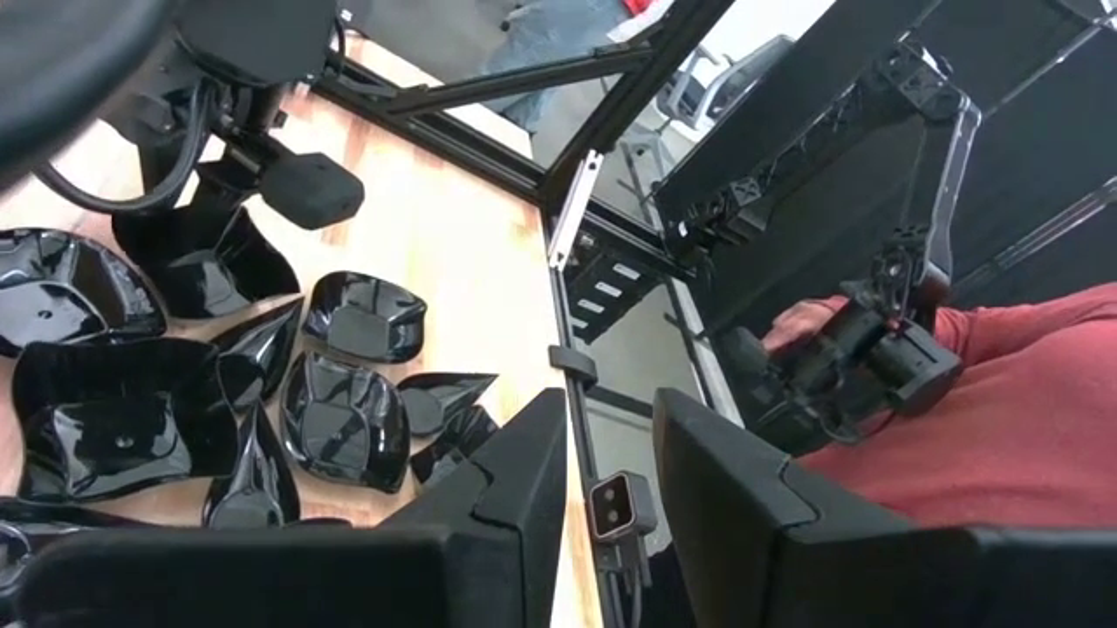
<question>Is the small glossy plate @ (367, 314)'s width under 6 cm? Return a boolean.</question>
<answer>false</answer>
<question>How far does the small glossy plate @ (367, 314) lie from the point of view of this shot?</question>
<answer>43.0 cm</answer>
